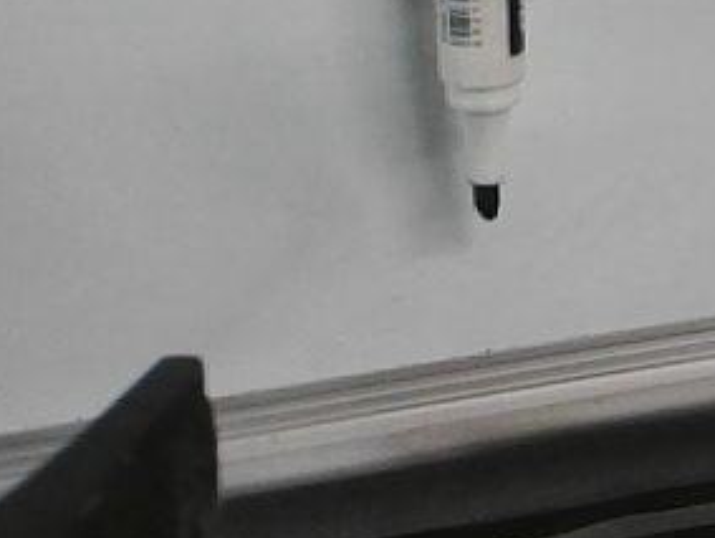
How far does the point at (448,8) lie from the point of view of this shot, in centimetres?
19.9 cm

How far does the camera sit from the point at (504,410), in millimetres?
249 mm

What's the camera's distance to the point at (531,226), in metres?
0.237 m

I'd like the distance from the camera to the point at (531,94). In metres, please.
0.227 m

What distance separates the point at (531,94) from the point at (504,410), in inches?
2.5 in

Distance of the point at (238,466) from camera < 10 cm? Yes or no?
no

